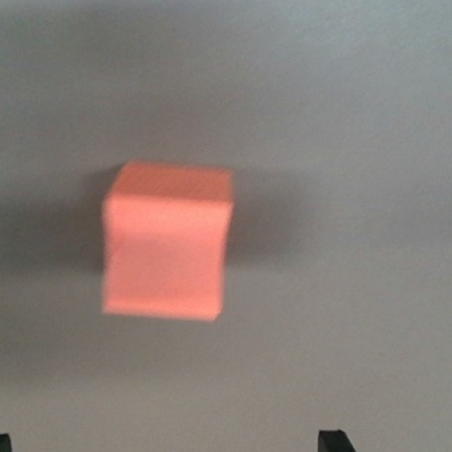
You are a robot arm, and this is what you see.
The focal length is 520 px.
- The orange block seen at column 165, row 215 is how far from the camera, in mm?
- I'd say 259 millimeters.
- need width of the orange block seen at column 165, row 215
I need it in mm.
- Something like 61 millimeters.
